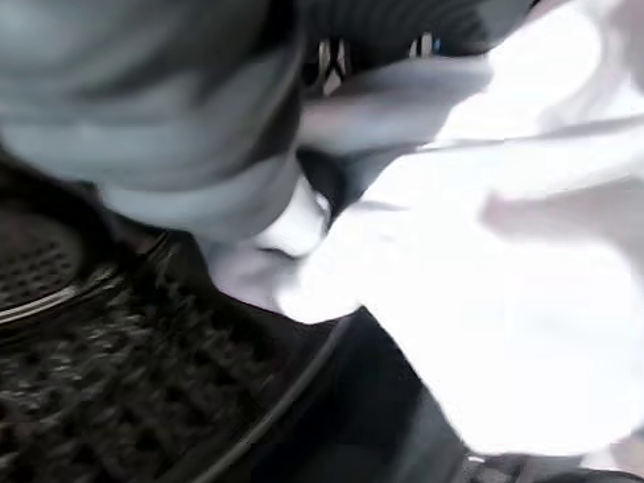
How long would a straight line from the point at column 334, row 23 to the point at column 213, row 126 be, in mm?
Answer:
~58mm.
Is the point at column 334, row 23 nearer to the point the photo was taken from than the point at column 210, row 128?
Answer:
No.
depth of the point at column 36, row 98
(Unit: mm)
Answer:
~62mm.
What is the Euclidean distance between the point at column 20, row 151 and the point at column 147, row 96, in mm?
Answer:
~31mm.
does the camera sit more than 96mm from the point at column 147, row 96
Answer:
No.
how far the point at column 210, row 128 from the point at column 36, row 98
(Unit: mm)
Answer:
~25mm.
